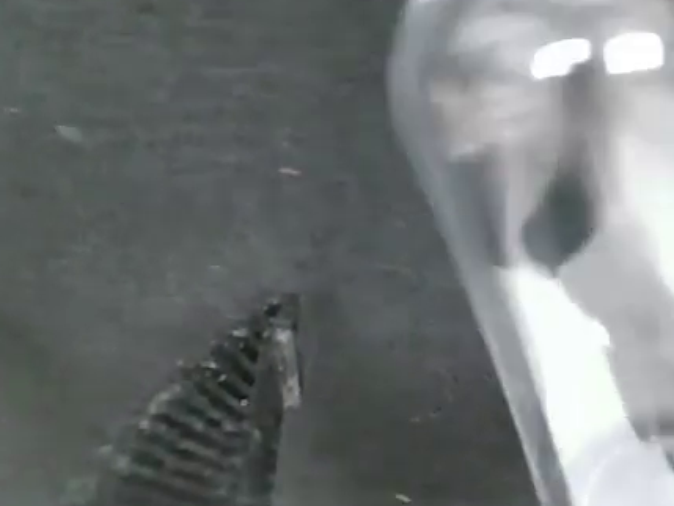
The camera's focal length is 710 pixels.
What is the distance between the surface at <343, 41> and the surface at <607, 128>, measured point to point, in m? 0.042 m
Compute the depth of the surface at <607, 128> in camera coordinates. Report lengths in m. 0.105 m
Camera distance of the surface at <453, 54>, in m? 0.106 m
